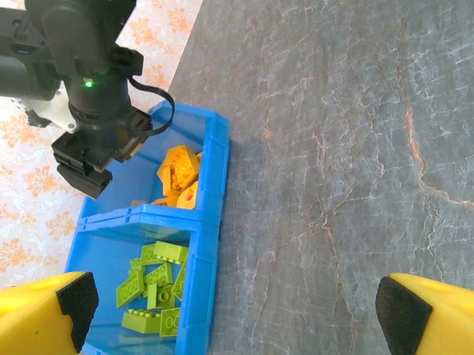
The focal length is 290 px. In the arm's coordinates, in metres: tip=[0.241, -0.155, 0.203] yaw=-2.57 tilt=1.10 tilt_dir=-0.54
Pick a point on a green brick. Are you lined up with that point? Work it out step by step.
Green brick: pixel (172, 253)
Spot straight below the gripper: (408, 308)
Error right in the picture ≈ -0.263 m
Error up in the picture ≈ 0.078 m
Picture right, in the arm's axes = (cos(yaw), sin(yaw)) = (cos(-2.57), sin(-2.57)) = (-0.841, -0.541)
Picture up, in the arm's axes = (-sin(yaw), cos(yaw)) = (0.541, -0.841)
Move = error right × picture right + error up × picture up = -0.263 × (-0.841, -0.541) + 0.078 × (0.541, -0.841) = (0.263, 0.077) m
Target = tip + move = (0.241, -0.155) + (0.263, 0.077) = (0.504, -0.078) m
Length of the move = √(0.263² + 0.077²) = 0.274 m
Lined up (within 0.02 m)? 0.274 ≥ 0.02, so no
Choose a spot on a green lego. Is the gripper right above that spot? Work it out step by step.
Green lego: pixel (170, 316)
Spot straight below the gripper: (408, 308)
Error right in the picture ≈ -0.274 m
Error up in the picture ≈ 0.001 m
Picture right, in the arm's axes = (cos(yaw), sin(yaw)) = (cos(-2.57), sin(-2.57)) = (-0.841, -0.541)
Picture up, in the arm's axes = (-sin(yaw), cos(yaw)) = (0.541, -0.841)
Move = error right × picture right + error up × picture up = -0.274 × (-0.841, -0.541) + 0.001 × (0.541, -0.841) = (0.231, 0.147) m
Target = tip + move = (0.241, -0.155) + (0.231, 0.147) = (0.472, -0.008) m
Length of the move = √(0.231² + 0.147²) = 0.274 m
Lined up (within 0.02 m)? 0.274 ≥ 0.02, so no
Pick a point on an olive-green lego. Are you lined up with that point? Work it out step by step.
Olive-green lego: pixel (160, 296)
Spot straight below the gripper: (408, 308)
Error right in the picture ≈ -0.296 m
Error up in the picture ≈ 0.026 m
Picture right, in the arm's axes = (cos(yaw), sin(yaw)) = (cos(-2.57), sin(-2.57)) = (-0.841, -0.541)
Picture up, in the arm's axes = (-sin(yaw), cos(yaw)) = (0.541, -0.841)
Move = error right × picture right + error up × picture up = -0.296 × (-0.841, -0.541) + 0.026 × (0.541, -0.841) = (0.263, 0.138) m
Target = tip + move = (0.241, -0.155) + (0.263, 0.138) = (0.504, -0.017) m
Length of the move = √(0.263² + 0.138²) = 0.297 m
Lined up (within 0.02 m)? 0.297 ≥ 0.02, so no
